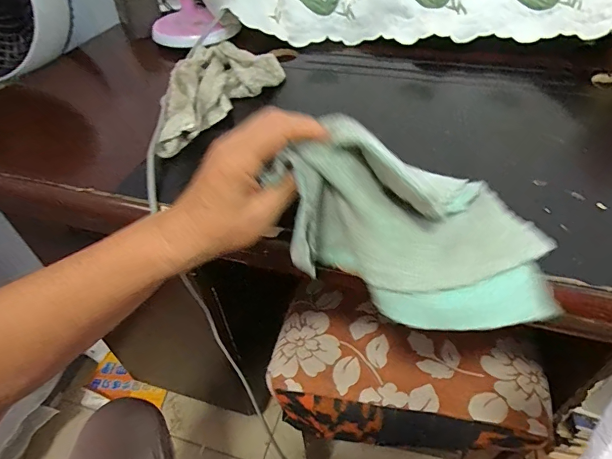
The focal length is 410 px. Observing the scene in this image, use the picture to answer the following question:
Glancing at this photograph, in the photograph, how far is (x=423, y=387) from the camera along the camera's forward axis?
0.527m

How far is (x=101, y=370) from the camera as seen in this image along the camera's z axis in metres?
1.074

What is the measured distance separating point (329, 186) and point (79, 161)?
0.579 metres

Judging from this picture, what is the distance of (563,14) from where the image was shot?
520 mm

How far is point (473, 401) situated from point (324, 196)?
0.373 metres

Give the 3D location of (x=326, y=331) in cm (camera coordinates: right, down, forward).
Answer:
(3.0, 15.0, 59.6)

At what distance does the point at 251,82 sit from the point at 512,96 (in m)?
0.362

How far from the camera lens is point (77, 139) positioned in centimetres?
63.8

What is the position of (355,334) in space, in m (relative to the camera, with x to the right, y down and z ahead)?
(0.073, 0.154, 0.591)

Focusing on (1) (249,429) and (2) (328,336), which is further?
(1) (249,429)

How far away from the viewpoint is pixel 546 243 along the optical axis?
323mm

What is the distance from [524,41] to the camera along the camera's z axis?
545 millimetres

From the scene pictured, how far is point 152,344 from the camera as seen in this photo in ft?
3.300

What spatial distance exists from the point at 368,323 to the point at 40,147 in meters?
0.582

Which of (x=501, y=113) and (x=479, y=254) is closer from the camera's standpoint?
(x=479, y=254)

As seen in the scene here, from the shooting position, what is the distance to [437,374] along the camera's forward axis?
536 mm

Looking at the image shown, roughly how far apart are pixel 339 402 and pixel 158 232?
1.182 ft

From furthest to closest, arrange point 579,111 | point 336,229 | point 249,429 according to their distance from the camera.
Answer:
point 249,429
point 579,111
point 336,229

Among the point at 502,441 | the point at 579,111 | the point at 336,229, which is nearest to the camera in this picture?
the point at 336,229

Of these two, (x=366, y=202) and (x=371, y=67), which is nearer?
(x=366, y=202)

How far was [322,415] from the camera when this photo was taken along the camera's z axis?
1.788 ft

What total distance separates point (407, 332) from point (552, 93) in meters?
0.382

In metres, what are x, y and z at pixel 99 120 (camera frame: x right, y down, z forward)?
(-0.409, -0.216, 0.814)
